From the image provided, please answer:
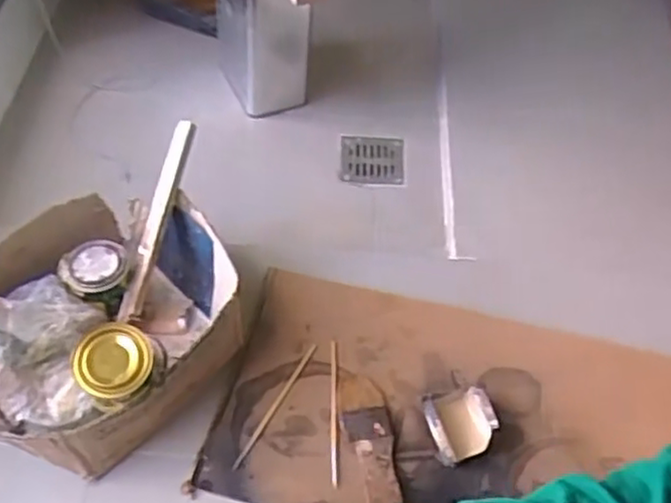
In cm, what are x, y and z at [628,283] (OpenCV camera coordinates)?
(41.2, 4.5, 99.7)

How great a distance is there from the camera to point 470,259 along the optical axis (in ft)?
3.189

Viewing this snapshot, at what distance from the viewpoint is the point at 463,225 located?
102.2 centimetres

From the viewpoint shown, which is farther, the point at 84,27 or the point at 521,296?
the point at 84,27

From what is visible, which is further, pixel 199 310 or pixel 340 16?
pixel 340 16

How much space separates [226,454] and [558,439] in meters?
0.375

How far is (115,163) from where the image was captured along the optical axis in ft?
3.534

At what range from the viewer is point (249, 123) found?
1.158 m

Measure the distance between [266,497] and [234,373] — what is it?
6.13 inches

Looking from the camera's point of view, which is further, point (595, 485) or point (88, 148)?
point (88, 148)

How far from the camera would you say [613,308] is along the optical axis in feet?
3.303

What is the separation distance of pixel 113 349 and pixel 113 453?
0.149 metres

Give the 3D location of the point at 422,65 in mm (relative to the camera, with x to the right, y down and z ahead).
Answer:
(179, -383, 1458)

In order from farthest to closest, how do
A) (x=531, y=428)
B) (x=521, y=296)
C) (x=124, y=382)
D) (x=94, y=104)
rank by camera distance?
(x=94, y=104) > (x=521, y=296) > (x=531, y=428) > (x=124, y=382)

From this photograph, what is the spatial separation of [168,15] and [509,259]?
2.456 feet

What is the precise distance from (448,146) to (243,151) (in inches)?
12.64

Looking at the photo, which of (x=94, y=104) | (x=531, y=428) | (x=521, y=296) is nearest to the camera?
(x=531, y=428)

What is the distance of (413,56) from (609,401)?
2.739 ft

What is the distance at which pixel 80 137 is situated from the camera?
106.2cm

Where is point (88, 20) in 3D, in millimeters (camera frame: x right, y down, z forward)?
(-415, -388, 1191)

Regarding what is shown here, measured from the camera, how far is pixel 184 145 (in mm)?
877

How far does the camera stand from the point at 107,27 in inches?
47.53

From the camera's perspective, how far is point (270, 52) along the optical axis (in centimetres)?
112.8
